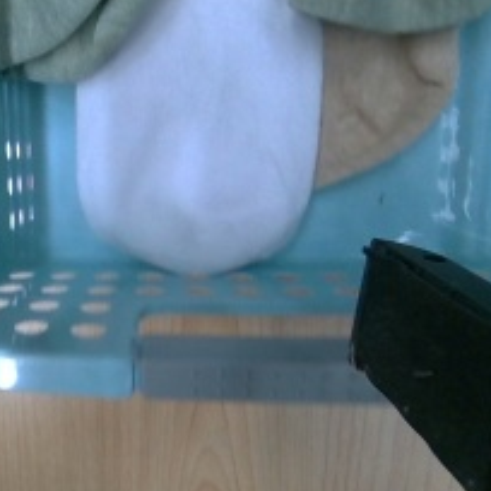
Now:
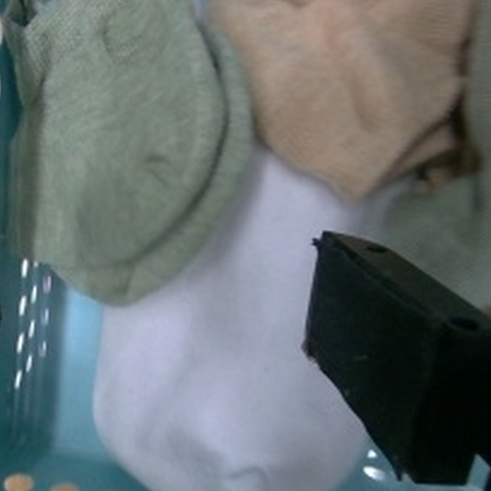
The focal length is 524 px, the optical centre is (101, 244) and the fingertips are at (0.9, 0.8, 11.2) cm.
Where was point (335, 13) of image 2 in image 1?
out of view
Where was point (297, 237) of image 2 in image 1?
[230, 1]
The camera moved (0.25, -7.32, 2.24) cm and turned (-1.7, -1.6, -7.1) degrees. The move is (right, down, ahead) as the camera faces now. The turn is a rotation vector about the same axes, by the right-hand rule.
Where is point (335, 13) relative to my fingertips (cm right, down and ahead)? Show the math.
In image 1: out of view, so can't triangulate
Estimated depth ~ 13.3 cm
Right of the camera = (x - centre x) * depth / focal length = (335 - 101) * 13.3 / 524 = 5.9 cm
Down from the camera = (y - centre y) * depth / focal length = (13 - 244) * 13.3 / 524 = -5.9 cm
Offset = (right, down, depth) - fingertips = (5.9, -5.9, 13.3) - (0.9, 0.8, 11.2) = (5.0, -6.7, 2.1) cm
Would the fingertips close on that exact spot? no
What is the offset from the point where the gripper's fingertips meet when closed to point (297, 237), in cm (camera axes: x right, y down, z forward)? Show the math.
In image 1: (230, 1)
Lens distortion: small
Corrected for the turn = (230, 1) rotated by (1.7, 1.6, 7.1) degrees = (278, -1)
Parallax in y = -1 - 237 = -238 px
Pixels from centre = -1 - 244 = -245 px
Depth = (focal length * move down - pixels from centre * move ahead) / parallax = (524 * (-7.32) - (-245) * 2.24) / (-238) = (-3835.68 - (-548.8)) / (-238) = -3286.88 / (-238) = 13.8 cm
Right of the camera = (x - centre x) * depth / focal length = (297 - 101) * 13.8 / 524 = 5.2 cm
Down from the camera = (y - centre y) * depth / focal length = (237 - 244) * 13.8 / 524 = -0.2 cm
Offset = (right, down, depth) - fingertips = (5.2, -0.2, 13.8) - (0.9, 0.8, 11.2) = (4.3, -1.0, 2.6) cm
Would the fingertips close on that exact spot? no
